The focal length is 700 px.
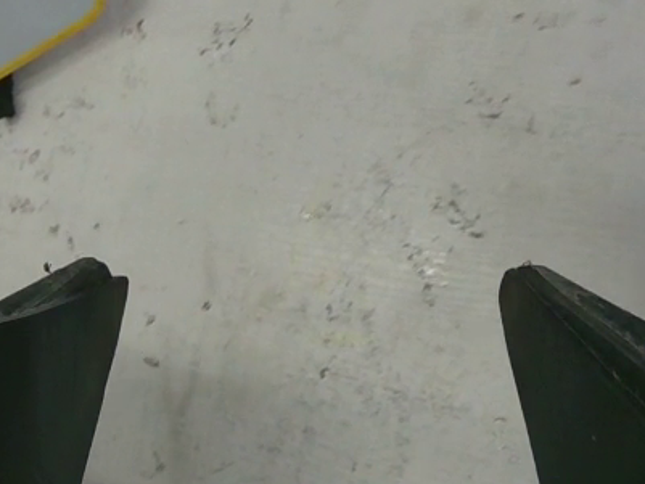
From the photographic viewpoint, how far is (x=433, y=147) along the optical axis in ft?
1.142

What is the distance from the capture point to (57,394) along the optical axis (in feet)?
0.375

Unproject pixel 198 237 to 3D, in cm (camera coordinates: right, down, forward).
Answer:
(-6.9, -0.3, 39.2)

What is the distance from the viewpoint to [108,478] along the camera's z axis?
0.386 m

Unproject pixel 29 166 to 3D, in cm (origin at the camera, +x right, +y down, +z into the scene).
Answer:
(-19.1, -5.0, 45.3)

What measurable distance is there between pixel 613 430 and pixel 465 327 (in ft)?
0.768

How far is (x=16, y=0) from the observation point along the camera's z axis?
0.410 m

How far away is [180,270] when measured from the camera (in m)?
0.393

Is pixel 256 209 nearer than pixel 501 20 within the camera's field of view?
No

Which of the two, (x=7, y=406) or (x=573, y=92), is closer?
(x=7, y=406)

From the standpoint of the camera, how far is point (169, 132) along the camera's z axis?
1.356ft

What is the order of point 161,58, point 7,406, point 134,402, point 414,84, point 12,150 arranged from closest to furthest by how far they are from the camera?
point 7,406 → point 414,84 → point 134,402 → point 161,58 → point 12,150

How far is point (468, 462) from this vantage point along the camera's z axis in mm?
317

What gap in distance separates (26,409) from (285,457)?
0.858 feet

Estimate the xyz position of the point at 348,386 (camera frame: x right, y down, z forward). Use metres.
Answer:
(0.012, 0.069, 0.344)

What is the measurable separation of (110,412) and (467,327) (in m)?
0.204

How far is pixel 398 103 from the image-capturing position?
0.360 m

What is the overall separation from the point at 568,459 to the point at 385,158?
0.844ft

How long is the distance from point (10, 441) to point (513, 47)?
30.7cm

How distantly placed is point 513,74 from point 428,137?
0.170 feet

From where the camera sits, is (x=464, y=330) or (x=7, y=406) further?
(x=464, y=330)

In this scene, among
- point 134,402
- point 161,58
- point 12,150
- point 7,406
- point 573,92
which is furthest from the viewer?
point 12,150

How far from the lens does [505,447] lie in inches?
12.27
